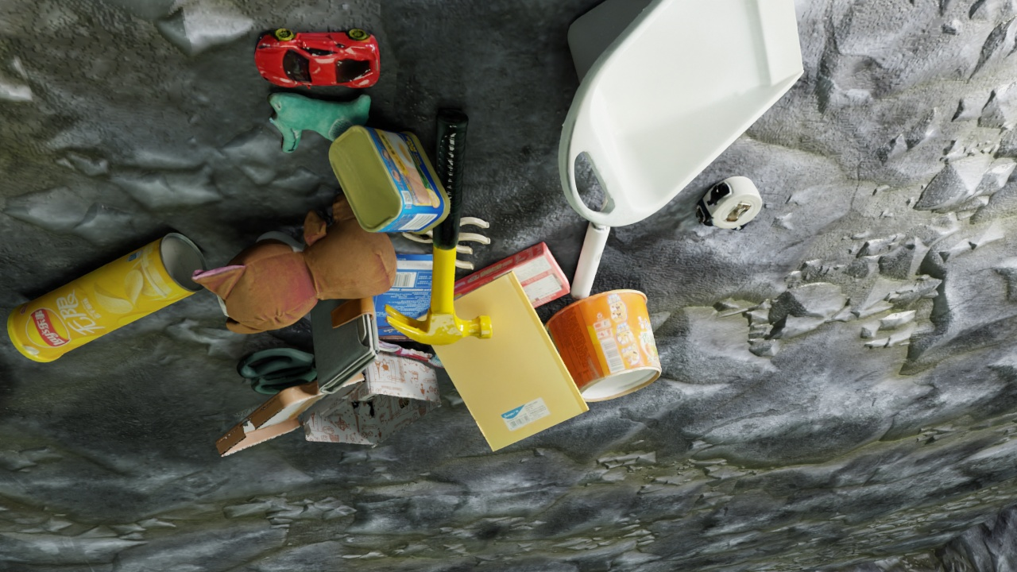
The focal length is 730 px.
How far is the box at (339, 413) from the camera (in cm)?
98.4
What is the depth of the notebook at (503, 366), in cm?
93.2
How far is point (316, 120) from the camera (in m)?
0.67
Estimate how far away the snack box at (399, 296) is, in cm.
93.0
